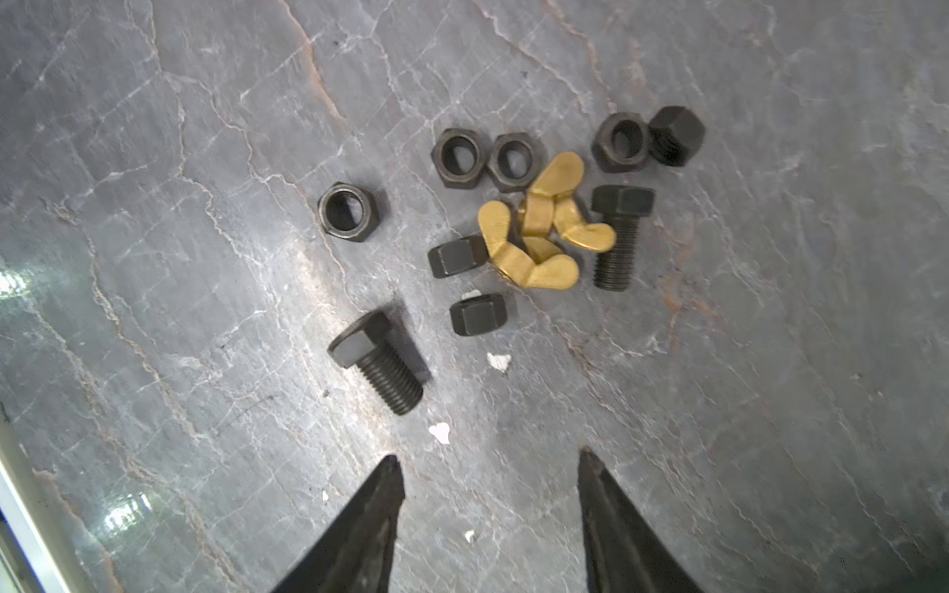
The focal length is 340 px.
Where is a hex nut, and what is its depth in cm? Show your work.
Position in the image: (621, 141)
Endpoints: (591, 147), (650, 137)
Span in pixels = √((650 - 591)² + (147 - 137)²) = 60 px
True span ≈ 2.4 cm
Depth = focal length · true span / span in pixels = 340 · 2.4 / 60 = 13.6 cm
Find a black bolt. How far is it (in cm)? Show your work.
Position in the image: (624, 202)
Endpoints: (614, 290), (624, 186)
Span in pixels = √((624 - 614)² + (290 - 186)²) = 104 px
True span ≈ 4.0 cm
Depth = focal length · true span / span in pixels = 340 · 4.0 / 104 = 13.1 cm
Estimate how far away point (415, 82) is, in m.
0.144
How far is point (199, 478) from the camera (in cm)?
15.0
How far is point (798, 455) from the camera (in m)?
0.168
